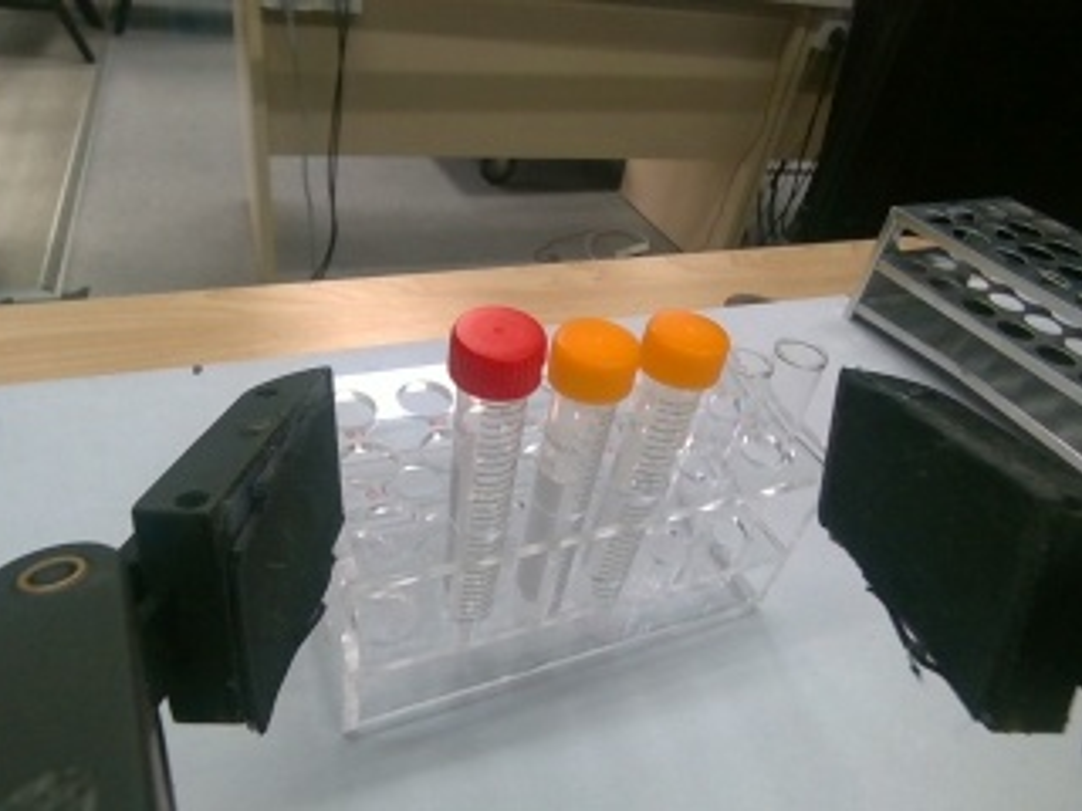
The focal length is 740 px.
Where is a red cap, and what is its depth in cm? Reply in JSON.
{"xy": [498, 339], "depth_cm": 15.6}
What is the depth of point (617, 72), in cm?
153.9
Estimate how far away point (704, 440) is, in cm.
22.9
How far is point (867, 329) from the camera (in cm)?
44.6
